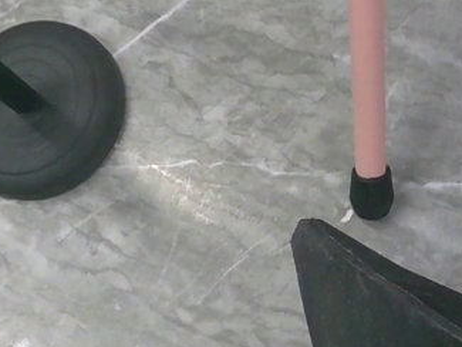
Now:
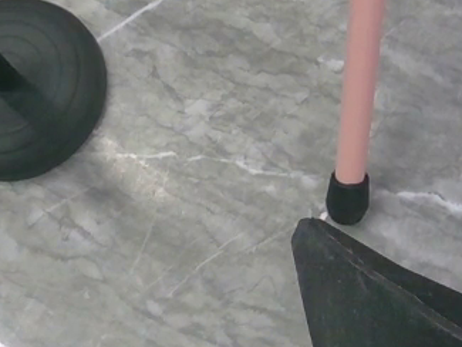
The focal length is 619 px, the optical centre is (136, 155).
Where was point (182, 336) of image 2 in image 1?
[214, 343]
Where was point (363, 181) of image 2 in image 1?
[384, 174]
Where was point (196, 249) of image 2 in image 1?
[223, 255]
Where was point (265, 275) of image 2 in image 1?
[293, 277]
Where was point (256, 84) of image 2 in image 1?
[272, 86]
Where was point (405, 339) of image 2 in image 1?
on the gripper
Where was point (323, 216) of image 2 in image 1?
[349, 214]
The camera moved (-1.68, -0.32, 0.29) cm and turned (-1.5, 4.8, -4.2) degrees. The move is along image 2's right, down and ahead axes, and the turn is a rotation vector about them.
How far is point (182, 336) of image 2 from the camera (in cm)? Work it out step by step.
Same point in image 1: (214, 343)
Lens distortion: small
Without the rotation = (214, 343) rotated by (1.5, -4.8, 4.2) degrees = (148, 328)
Disparity in x = 148 - 182 = -34 px
Pixels from centre = 148 - 136 = 12 px
Depth = (focal length * move right - pixels from centre * move ahead) / disparity = (619 * (-1.68) - 12 * 0.29) / (-34) = (-1039.92 - 3.48) / (-34) = -1043.4 / (-34) = 30.7 cm
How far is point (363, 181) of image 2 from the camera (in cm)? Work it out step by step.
Same point in image 1: (384, 174)
Lens distortion: small
Without the rotation = (384, 174) rotated by (1.5, -4.8, 4.2) degrees = (324, 173)
Disparity in x = 324 - 363 = -39 px
Pixels from centre = 324 - 136 = 188 px
Depth = (focal length * move right - pixels from centre * move ahead) / disparity = (619 * (-1.68) - 188 * 0.29) / (-39) = (-1039.92 - 54.52) / (-39) = -1094.44 / (-39) = 28.1 cm
